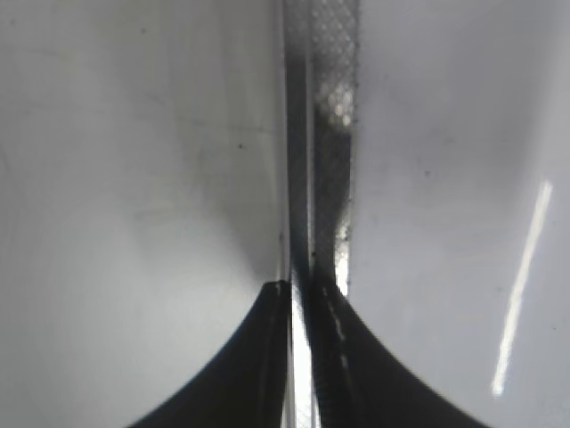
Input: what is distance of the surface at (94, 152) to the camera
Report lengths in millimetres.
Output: It's about 106 millimetres away.
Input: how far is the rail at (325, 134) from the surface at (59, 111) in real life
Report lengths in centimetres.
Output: That's roughly 6.2 centimetres.
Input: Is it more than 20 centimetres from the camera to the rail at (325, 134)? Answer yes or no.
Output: No
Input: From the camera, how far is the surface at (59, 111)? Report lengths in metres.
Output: The surface at (59, 111) sits about 0.102 metres away.
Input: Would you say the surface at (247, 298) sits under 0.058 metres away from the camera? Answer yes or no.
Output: No
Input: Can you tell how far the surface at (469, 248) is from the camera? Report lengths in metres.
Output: Looks like 0.118 metres.
